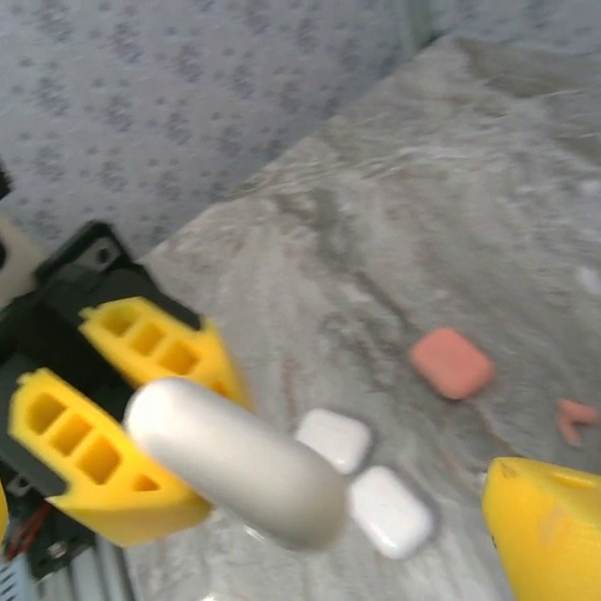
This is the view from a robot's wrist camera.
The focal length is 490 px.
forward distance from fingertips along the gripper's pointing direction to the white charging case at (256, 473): 11 mm
